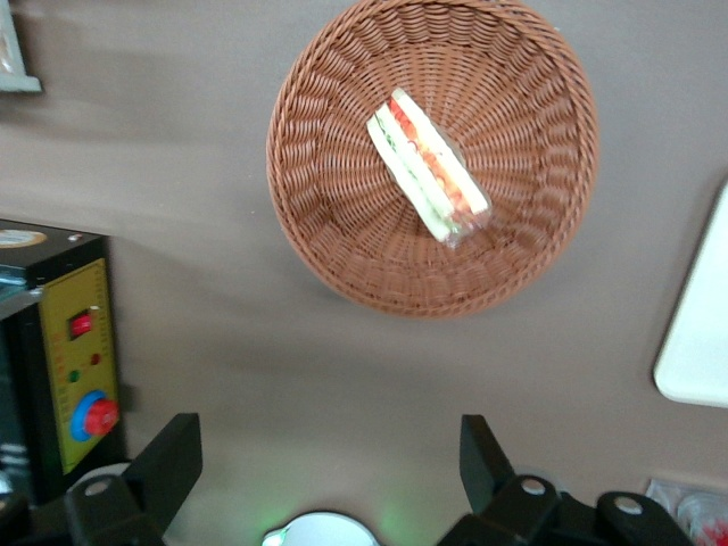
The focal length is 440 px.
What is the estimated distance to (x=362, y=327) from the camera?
20.36 inches

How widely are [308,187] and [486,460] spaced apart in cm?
36.9

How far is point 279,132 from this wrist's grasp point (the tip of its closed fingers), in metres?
0.303

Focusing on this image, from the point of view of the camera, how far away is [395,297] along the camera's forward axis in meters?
0.455

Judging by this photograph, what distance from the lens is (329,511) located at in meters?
0.614

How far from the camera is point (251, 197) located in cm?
47.5

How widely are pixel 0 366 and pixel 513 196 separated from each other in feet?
1.680

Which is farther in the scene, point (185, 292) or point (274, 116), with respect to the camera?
point (185, 292)

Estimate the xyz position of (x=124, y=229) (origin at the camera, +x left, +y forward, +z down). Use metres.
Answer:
(0.276, 0.500, -0.057)

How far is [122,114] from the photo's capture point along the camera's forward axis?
17.94 inches

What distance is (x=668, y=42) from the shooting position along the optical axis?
391mm

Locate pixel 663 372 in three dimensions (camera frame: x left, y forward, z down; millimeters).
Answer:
(-337, 498, 106)

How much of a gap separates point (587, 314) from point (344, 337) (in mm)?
275

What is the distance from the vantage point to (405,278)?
1.532 ft

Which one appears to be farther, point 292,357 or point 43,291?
point 292,357

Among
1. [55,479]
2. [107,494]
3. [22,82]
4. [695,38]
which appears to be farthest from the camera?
[55,479]

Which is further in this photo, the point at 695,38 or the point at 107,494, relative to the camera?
the point at 695,38

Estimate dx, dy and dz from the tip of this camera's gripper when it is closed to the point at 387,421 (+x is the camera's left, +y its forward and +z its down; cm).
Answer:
(-3.8, 39.7, 12.9)

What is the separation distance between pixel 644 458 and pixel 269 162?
56.5 cm

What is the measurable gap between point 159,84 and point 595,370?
56.6 centimetres

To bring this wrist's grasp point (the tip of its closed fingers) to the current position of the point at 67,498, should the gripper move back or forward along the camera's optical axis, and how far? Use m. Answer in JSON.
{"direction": "back", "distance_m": 0.063}

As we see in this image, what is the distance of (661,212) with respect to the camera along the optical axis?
1.446 ft

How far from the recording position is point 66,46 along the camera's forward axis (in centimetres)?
43.8

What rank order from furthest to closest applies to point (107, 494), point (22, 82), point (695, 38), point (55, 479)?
point (55, 479), point (22, 82), point (695, 38), point (107, 494)

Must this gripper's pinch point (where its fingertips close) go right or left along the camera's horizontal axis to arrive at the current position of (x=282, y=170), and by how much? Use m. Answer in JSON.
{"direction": "left", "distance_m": 0.067}

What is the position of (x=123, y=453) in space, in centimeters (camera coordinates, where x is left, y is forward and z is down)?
(34.1, 61.4, 24.4)

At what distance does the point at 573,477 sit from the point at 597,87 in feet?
1.524
